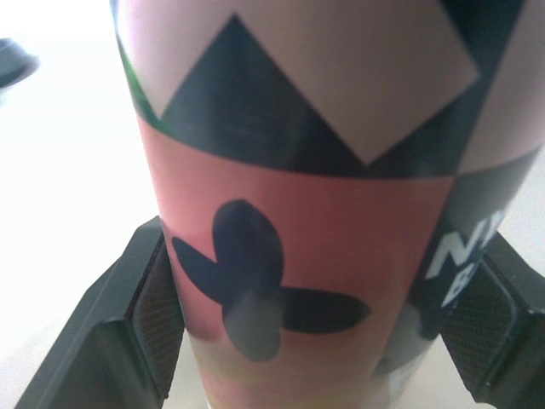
How far away does pixel (160,280) sit from the point where this was shot? In centimetres, please. Tell me briefly.
Answer:
The camera is 6.5 cm from pixel (160,280).
Along the viewing direction, how far away is pixel (484,263)? In centimetres, please. Tell me briefly.
Answer:
6.4 cm.
How far away from the viewer does pixel (525,264) sit? In centimetres, please. Tell me briefly.
Answer:
About 6.2 cm from the camera.
the depth at pixel (174,331)? In centimetres, please. Tell me briefly.
Answer:
7.1 cm or so.
